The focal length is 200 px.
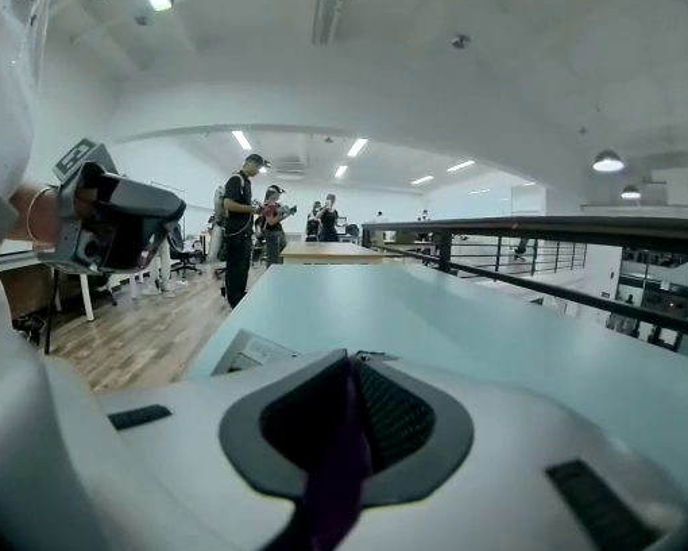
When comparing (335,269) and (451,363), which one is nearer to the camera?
(451,363)

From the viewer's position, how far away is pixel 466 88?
76.49 inches

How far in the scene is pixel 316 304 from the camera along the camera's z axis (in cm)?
52.4

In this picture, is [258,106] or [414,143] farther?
[414,143]

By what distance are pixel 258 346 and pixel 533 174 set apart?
199.26 inches

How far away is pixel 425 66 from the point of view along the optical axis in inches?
71.76

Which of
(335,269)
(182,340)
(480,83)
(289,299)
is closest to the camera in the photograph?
(289,299)

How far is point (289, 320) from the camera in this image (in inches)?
16.69

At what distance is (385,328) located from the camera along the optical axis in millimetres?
414

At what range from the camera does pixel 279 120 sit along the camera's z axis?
75.41 inches

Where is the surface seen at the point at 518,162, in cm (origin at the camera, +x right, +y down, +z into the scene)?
(322.8, -196.9, 263.7)

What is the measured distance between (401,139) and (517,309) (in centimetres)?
262.3

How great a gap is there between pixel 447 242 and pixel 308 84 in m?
2.480

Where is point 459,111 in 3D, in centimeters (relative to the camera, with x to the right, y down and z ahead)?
(171.1, -236.6, 214.3)

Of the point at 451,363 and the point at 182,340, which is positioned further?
the point at 182,340

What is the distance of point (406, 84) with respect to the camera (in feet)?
6.376

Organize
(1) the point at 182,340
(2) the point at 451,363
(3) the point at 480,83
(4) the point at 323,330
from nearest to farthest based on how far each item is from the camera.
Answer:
(2) the point at 451,363
(4) the point at 323,330
(1) the point at 182,340
(3) the point at 480,83

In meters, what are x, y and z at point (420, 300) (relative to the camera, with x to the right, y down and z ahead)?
(0.224, 0.077, 0.578)

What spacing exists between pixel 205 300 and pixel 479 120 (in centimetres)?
478.5

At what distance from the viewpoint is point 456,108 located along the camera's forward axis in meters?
2.123

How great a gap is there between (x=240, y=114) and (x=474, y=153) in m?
3.360

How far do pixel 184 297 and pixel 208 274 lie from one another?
1351 millimetres

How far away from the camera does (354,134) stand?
2.166 meters
